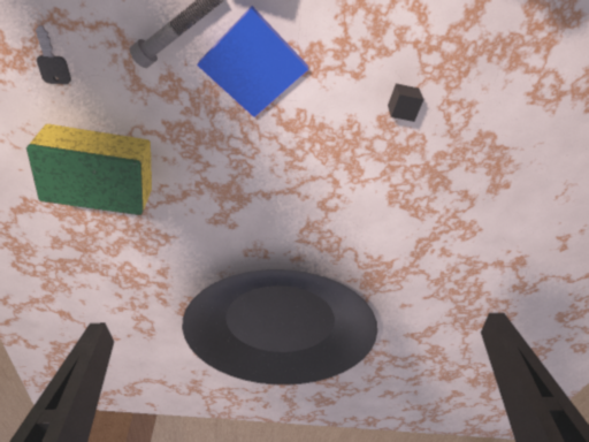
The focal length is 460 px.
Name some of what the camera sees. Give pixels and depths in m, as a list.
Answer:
- sponge (91, 169): 0.375 m
- key (51, 61): 0.352 m
- tile (252, 62): 0.346 m
- bolt (170, 32): 0.325 m
- block (405, 103): 0.354 m
- plate (280, 327): 0.574 m

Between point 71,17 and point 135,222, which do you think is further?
point 135,222

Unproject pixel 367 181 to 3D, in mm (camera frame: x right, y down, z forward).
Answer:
(68, -37, 428)

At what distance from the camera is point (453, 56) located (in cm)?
35.0

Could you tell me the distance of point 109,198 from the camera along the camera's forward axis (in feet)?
1.297

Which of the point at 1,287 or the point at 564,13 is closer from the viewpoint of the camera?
the point at 564,13

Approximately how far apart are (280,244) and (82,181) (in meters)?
0.199

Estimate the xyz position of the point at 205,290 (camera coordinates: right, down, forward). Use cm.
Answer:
(-9.6, 7.5, 49.7)

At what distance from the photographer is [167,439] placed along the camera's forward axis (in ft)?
8.166

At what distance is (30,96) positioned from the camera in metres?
0.375

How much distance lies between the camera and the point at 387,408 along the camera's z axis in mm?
717

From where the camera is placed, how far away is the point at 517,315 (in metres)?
0.559

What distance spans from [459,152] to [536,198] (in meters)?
0.100

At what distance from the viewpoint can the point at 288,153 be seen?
1.341ft

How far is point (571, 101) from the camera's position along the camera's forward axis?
37.3 centimetres

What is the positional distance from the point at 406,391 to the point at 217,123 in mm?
503

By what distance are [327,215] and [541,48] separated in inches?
8.90

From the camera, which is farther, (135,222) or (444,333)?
(444,333)
